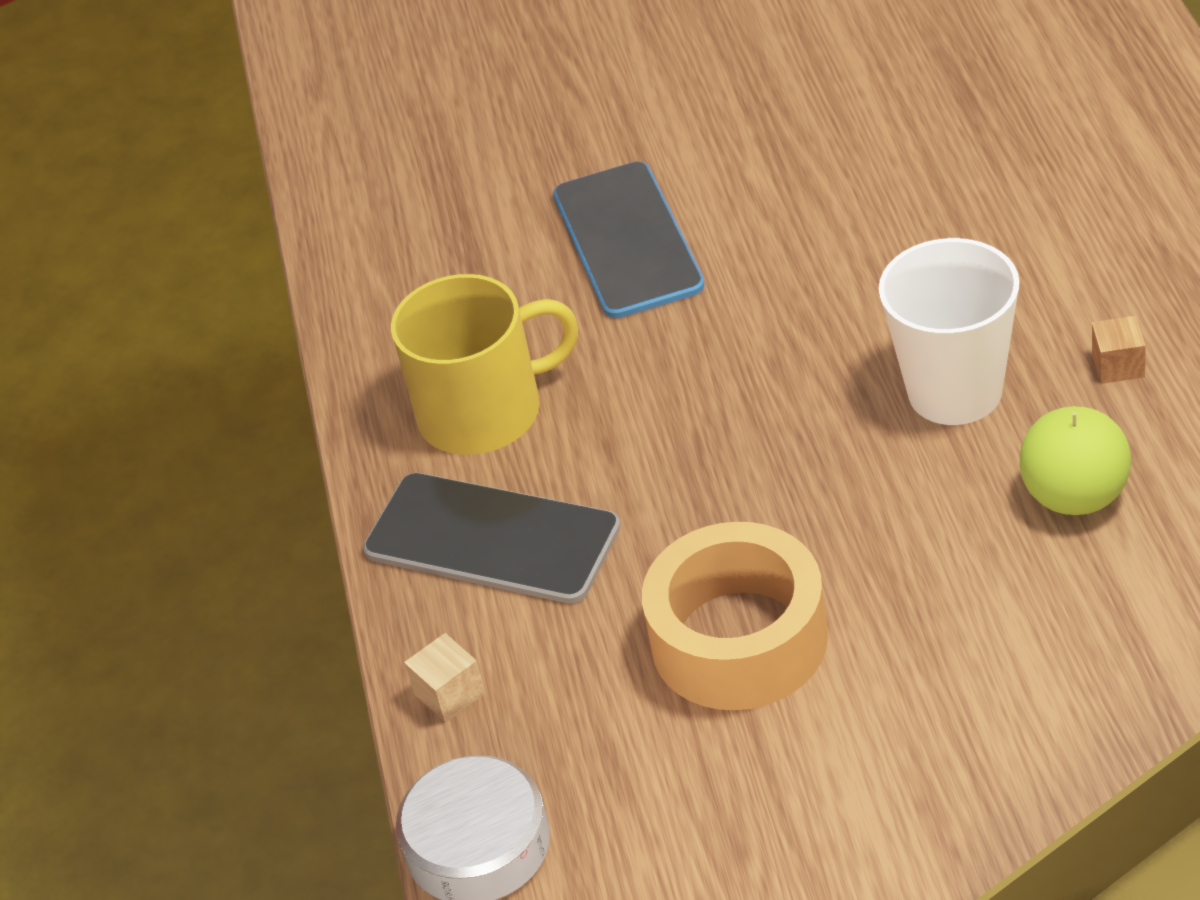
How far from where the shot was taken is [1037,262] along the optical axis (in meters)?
1.729

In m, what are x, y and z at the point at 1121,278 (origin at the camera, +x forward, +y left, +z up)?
(1.706, -0.355, 0.117)

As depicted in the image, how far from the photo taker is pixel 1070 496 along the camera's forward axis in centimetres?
152.9

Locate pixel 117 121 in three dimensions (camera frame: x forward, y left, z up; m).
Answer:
(3.556, 0.684, 0.466)

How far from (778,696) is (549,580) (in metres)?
0.174

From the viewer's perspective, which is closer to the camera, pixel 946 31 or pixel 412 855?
pixel 412 855

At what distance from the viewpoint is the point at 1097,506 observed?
1539 mm

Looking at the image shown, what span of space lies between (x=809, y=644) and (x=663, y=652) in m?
0.087

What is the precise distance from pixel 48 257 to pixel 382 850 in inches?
44.78

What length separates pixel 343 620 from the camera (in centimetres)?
283.7

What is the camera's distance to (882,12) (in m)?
1.950

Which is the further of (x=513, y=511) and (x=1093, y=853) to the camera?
(x=513, y=511)

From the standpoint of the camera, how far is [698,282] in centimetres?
175.2

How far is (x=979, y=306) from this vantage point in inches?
64.42

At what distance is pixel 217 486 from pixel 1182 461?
1.655m

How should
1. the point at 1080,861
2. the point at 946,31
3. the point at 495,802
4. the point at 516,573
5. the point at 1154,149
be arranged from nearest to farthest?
the point at 1080,861
the point at 495,802
the point at 516,573
the point at 1154,149
the point at 946,31

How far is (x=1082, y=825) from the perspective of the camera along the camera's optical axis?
131.5 centimetres
